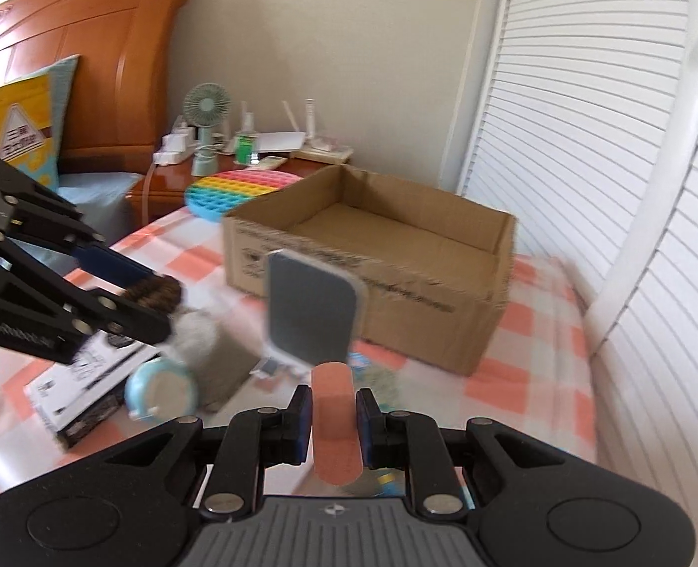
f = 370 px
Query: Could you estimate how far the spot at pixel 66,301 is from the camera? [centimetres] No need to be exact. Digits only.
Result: 12
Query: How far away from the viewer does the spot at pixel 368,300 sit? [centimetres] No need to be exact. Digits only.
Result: 29
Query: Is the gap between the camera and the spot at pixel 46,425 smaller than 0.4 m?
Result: Yes
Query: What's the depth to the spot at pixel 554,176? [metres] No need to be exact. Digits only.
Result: 0.56
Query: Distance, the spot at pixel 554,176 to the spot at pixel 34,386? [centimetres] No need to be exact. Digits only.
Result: 75
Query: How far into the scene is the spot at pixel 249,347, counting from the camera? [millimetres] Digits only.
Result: 296
